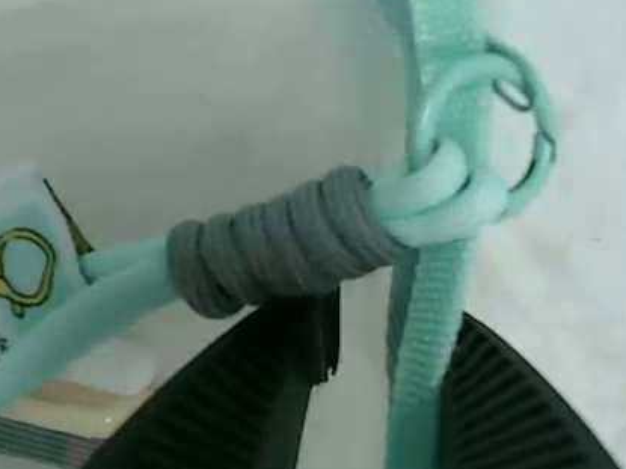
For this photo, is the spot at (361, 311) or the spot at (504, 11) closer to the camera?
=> the spot at (504, 11)
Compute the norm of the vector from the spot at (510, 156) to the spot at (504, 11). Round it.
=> around 3 centimeters
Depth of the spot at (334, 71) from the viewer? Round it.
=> around 13 centimeters
